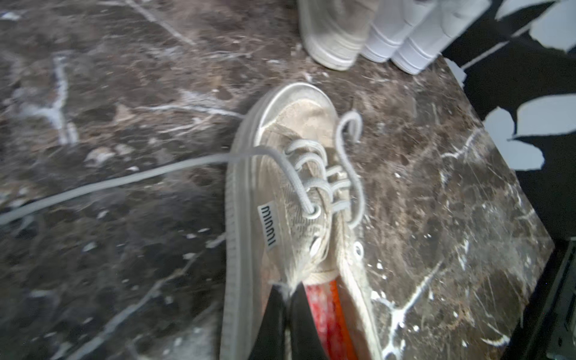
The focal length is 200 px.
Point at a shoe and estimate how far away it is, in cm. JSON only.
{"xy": [334, 21], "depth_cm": 23.4}
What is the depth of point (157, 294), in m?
0.135
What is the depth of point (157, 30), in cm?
19.5
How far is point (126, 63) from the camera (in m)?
0.174
